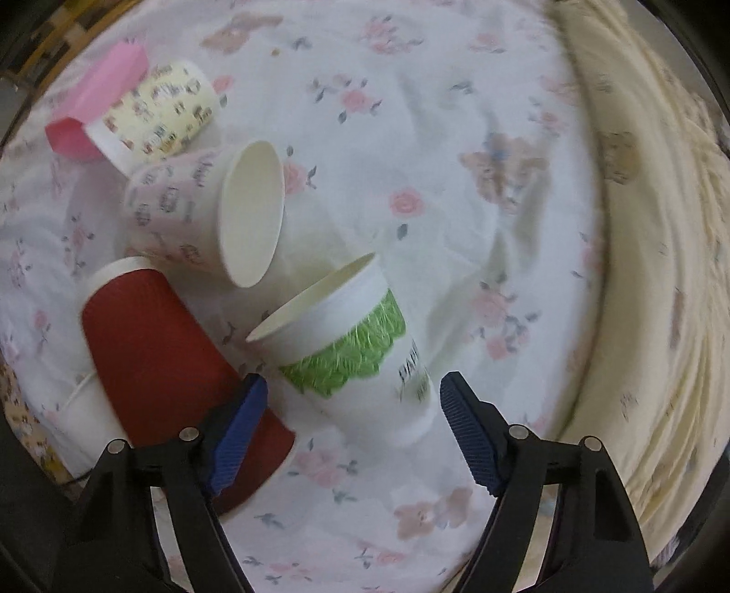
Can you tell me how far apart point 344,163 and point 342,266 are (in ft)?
0.213

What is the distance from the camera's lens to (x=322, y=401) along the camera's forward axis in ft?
0.361

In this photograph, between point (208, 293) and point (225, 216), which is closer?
point (225, 216)

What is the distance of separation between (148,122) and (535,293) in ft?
0.829

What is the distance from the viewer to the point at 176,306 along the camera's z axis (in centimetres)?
11.7

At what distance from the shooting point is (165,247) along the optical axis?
0.104 m

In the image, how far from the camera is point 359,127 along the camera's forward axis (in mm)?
157

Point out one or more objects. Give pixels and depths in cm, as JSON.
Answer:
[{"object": "yellow cup", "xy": [160, 114], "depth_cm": 9.6}, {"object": "soft quilt", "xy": [434, 137], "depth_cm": 16.2}, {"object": "red cup", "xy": [160, 347], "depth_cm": 10.1}, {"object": "pink-print cup", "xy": [205, 210], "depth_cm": 9.1}, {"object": "green cup", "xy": [361, 347], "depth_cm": 10.0}]

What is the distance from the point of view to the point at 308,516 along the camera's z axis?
6.23 inches

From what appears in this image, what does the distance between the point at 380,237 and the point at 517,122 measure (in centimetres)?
15.8

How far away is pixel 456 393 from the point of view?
0.308 feet

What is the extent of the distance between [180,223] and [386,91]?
16.2cm

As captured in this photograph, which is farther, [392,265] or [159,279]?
[392,265]

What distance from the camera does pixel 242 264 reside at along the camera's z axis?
115 mm

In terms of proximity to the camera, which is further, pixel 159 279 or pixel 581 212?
pixel 581 212

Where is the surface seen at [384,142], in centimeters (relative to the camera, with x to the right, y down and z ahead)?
(2.0, -10.5, 16.0)

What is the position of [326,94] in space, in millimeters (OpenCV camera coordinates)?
(-19, -143, 152)

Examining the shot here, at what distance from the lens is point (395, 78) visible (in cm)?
15.5
